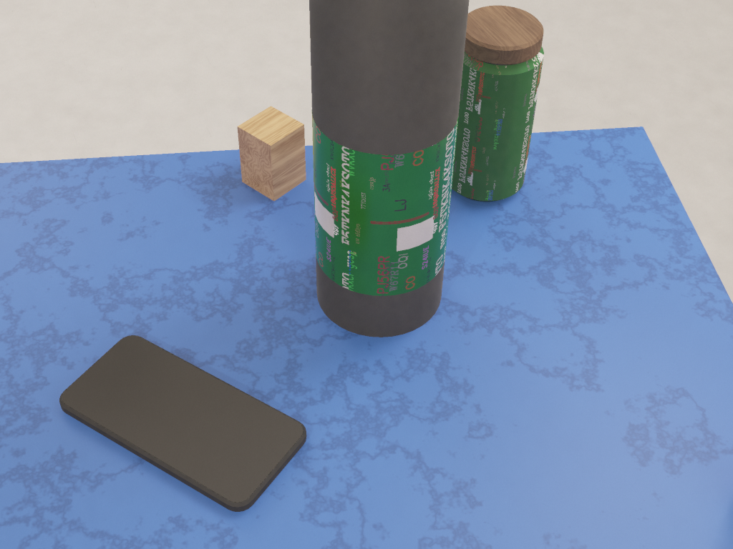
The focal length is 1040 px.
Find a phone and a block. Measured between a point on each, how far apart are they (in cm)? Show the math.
Phone: pixel (185, 422), depth ≈ 63.9 cm
Block: pixel (272, 153), depth ≈ 77.0 cm
Offset across the image ≈ 18.5 cm
Depth offset = 77.0 - 63.9 = 13.1 cm
Distance = √(offset across the image² + depth offset²) = √(18.5² + 13.1²) = 22.7 cm
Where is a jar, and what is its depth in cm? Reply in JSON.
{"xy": [497, 101], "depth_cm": 73.3}
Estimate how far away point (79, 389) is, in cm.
65.6
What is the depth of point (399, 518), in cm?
60.2
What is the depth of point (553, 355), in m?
0.693
